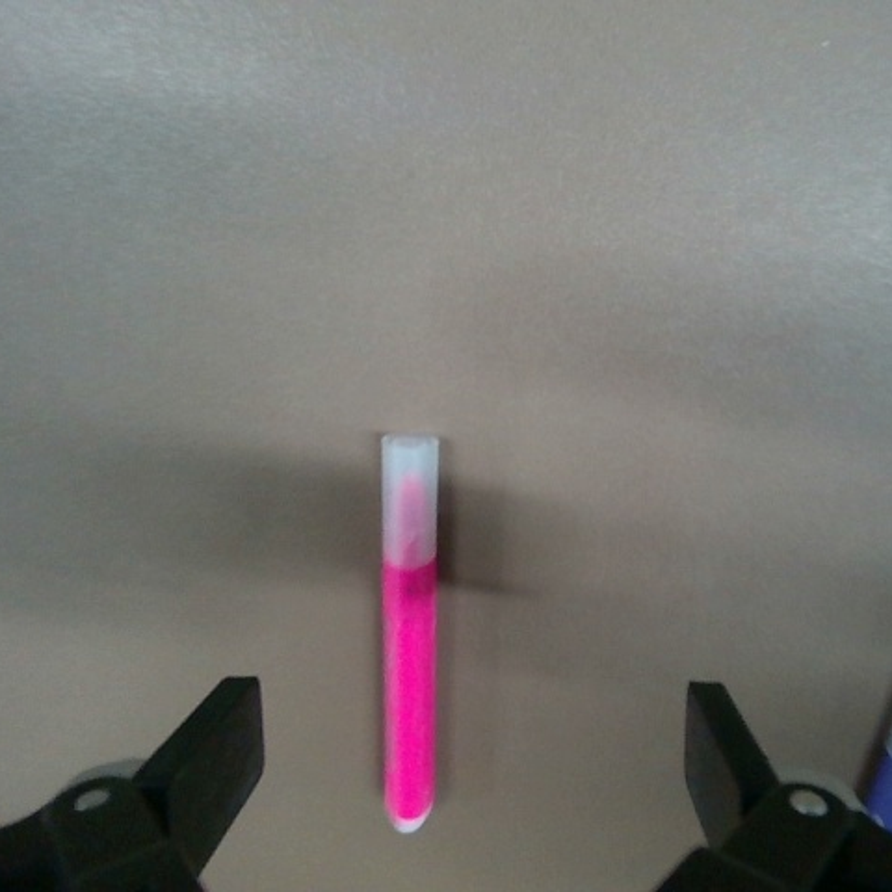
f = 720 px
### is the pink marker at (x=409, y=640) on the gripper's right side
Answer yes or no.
No

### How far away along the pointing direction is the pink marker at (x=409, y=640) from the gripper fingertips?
49 millimeters in the pointing direction.

